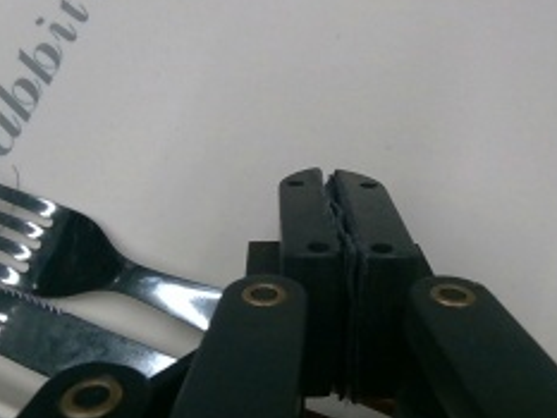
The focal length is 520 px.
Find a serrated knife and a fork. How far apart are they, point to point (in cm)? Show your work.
Serrated knife: at (15, 326), depth ~ 12.6 cm
Fork: at (68, 263), depth ~ 13.0 cm
Offset across the image ~ 1.9 cm
Depth offset = 13.0 - 12.6 = 0.4 cm
Straight-line distance = sqrt(offset across the image**2 + depth offset**2) = sqrt(1.9**2 + 0.4**2) = 1.9 cm
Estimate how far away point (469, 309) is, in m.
0.073
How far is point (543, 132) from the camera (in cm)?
12.4
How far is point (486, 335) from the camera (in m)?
0.068
